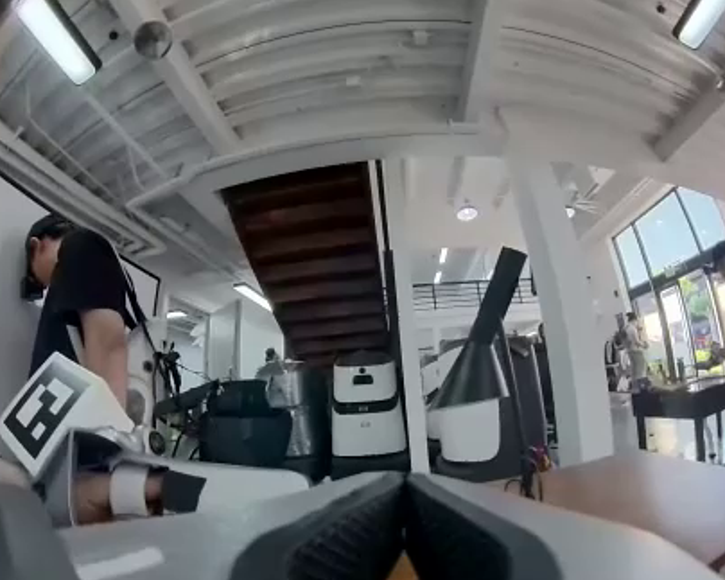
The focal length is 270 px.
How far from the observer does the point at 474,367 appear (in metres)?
0.396

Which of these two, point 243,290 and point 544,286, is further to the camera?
point 243,290

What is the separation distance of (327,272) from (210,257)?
1.403m

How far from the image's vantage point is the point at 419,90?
171.0cm

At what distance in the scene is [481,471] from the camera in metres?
1.324

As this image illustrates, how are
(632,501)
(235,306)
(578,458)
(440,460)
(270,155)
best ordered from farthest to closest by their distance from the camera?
(235,306), (270,155), (440,460), (578,458), (632,501)

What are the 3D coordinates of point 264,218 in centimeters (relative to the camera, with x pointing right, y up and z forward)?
(-89.1, 66.3, 247.3)

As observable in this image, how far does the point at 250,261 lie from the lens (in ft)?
8.627

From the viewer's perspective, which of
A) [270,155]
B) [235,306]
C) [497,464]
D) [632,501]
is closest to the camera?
[632,501]

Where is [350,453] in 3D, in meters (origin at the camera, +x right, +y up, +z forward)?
(-0.124, -1.272, 1.897)

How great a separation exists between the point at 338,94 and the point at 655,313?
7.935 m

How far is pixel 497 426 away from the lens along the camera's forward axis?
140.0cm

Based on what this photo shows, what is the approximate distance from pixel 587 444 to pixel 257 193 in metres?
2.881

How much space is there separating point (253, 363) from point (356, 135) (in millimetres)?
2872

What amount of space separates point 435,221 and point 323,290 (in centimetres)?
461.5

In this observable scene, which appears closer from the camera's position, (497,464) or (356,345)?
(497,464)

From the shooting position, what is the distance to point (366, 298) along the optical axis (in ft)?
9.674

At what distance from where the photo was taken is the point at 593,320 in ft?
3.635

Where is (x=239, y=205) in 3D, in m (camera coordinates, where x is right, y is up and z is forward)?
(-1.088, 0.761, 2.363)

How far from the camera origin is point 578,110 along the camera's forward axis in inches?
63.42

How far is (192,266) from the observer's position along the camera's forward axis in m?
3.191

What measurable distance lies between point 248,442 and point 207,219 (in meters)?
2.120

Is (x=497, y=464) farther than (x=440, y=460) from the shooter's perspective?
No
